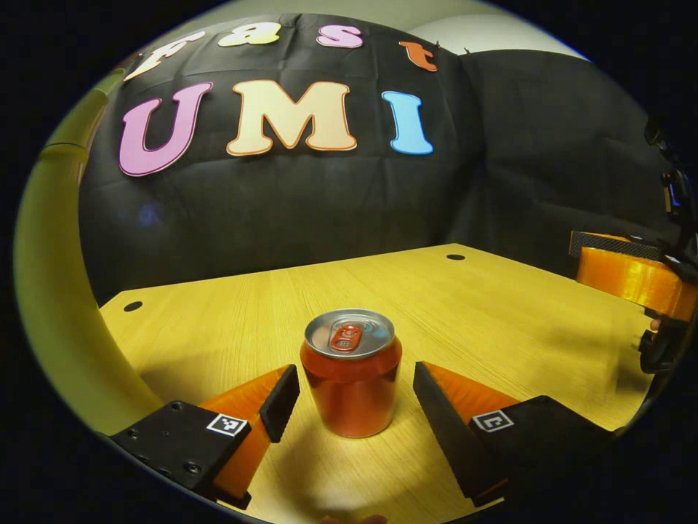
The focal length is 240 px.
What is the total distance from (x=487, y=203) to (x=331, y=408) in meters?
0.867

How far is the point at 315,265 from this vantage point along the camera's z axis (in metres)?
0.607

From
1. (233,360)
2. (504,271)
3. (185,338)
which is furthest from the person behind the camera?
(504,271)

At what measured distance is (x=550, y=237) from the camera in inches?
21.96

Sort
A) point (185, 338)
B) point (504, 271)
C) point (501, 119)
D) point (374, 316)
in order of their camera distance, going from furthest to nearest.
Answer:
point (501, 119) > point (504, 271) > point (185, 338) > point (374, 316)

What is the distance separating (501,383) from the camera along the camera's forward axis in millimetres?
169

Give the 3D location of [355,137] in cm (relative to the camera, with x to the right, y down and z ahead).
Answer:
(1.6, -38.7, 55.1)

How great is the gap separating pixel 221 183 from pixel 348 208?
1.098 feet

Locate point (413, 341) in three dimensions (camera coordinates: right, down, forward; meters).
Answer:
(0.079, 0.111, 0.264)

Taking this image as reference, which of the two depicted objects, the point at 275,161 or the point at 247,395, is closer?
the point at 247,395

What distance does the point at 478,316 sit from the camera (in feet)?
1.008

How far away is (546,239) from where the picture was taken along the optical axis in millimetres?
572

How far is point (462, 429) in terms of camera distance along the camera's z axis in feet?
0.193

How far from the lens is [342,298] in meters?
0.403

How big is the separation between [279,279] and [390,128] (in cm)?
57.0

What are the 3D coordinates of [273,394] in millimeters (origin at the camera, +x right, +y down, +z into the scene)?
(-40, 78, 98)

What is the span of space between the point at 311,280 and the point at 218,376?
322 mm

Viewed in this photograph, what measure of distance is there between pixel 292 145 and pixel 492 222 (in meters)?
0.716

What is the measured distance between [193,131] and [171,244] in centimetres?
32.4

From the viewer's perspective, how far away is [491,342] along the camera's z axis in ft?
0.786

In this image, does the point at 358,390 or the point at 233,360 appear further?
the point at 233,360

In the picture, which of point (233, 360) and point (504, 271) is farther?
point (504, 271)

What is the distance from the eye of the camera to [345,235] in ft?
2.042
